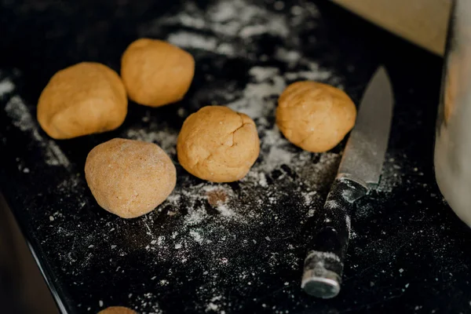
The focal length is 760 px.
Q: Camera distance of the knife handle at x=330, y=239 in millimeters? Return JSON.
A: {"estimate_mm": 550}
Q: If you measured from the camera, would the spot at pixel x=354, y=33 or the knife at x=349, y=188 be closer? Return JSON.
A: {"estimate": "knife at x=349, y=188"}
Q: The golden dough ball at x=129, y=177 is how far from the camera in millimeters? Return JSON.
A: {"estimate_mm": 577}
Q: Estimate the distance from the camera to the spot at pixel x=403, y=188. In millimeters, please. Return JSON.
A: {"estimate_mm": 623}
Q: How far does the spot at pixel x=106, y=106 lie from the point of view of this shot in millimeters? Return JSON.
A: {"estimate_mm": 632}
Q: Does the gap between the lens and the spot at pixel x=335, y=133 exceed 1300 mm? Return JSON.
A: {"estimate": false}
